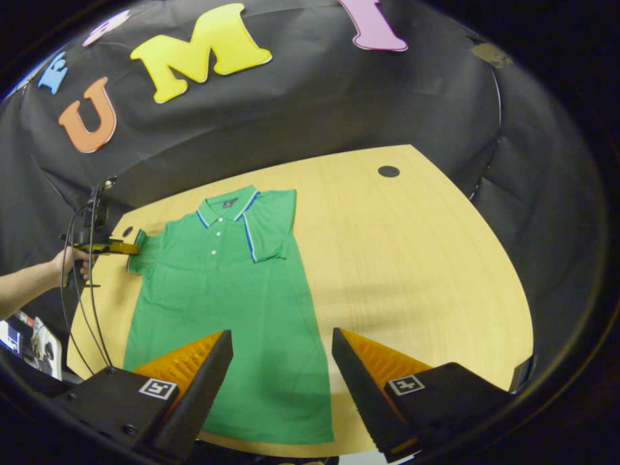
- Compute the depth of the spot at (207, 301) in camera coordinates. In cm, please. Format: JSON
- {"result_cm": 32.3}
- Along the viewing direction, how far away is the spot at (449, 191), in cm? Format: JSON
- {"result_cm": 41.8}
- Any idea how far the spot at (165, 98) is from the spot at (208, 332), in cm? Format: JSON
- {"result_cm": 65.1}
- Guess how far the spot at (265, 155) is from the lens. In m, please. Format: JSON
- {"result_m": 0.591}
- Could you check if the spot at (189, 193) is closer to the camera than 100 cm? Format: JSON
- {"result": true}
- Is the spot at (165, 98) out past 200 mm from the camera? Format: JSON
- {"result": true}
